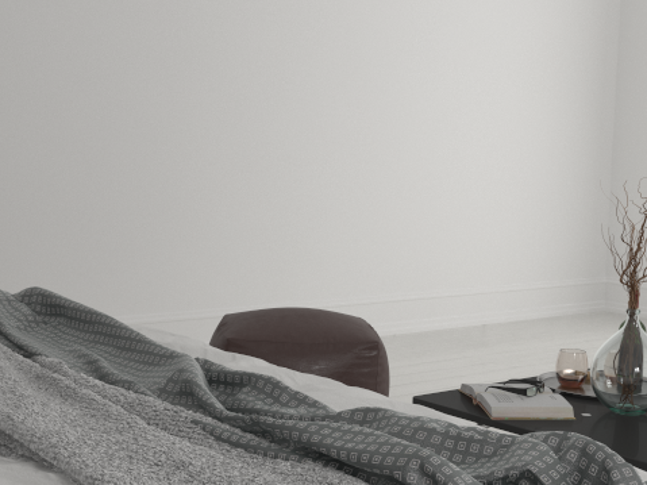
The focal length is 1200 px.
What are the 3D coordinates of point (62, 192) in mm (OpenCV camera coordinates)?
(-1075, -207, 4942)

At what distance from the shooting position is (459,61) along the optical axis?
21.0 ft

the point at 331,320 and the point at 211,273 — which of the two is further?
the point at 211,273

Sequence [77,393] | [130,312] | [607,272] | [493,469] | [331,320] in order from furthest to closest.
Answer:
[607,272]
[130,312]
[331,320]
[77,393]
[493,469]

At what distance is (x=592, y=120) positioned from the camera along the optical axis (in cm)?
718

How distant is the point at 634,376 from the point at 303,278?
9.25 feet

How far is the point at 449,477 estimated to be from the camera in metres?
1.55

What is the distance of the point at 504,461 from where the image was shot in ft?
5.56

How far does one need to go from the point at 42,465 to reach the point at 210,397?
296mm

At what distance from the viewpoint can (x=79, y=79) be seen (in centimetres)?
494

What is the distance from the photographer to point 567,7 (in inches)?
273

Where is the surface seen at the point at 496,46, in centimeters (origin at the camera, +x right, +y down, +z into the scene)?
(95, -108, 657)

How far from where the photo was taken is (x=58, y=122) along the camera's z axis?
490 cm

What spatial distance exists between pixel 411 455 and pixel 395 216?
463 centimetres

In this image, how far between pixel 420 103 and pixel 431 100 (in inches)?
3.1

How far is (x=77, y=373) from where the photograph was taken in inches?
87.5

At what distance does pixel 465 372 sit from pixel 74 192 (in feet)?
6.15

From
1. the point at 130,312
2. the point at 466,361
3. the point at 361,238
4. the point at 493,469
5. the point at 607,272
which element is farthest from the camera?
the point at 607,272

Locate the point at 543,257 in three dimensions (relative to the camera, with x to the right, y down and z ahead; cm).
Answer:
(129, 9, 701)

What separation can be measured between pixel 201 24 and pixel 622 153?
123 inches

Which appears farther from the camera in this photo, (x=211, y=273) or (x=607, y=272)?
(x=607, y=272)

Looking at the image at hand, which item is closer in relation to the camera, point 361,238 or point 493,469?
point 493,469

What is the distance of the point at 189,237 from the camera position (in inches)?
212
